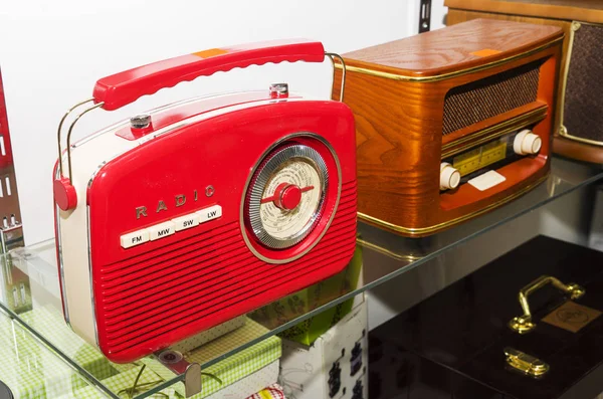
how long the circular tuning dial near <286, 196> in real life
Don't use digits. Ten centimetres.
I want to know how far the red carry handle near <198, 67> is from the red vintage radio near <199, 201>. Don't use digits. Twelve centimetres.
What is the longest dimension of the red carry handle near <198, 67>? Don't use digits. Twenty-one centimetres.
Estimate the red vintage radio's real width, not how big it looks in the image. Don't use digits. Thirty centimetres.
What's the camera depth reading for the circular tuning dial near <286, 196>? Don't use digits. One hundred ten centimetres.
